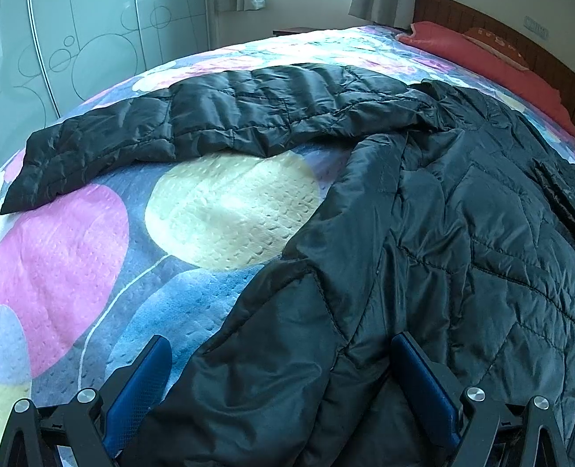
### camera to the surface at [412, 237] distance pls
[millimeters]
114

### If I'm looking through this camera, how far away is the surface at [325, 292]? [millimeters]
93

### From where this photo was taken, how far away is the surface at [246, 190]? [millimeters]
160

### Estimate the camera's range to the surface at [302, 408]. [millimeters]
70

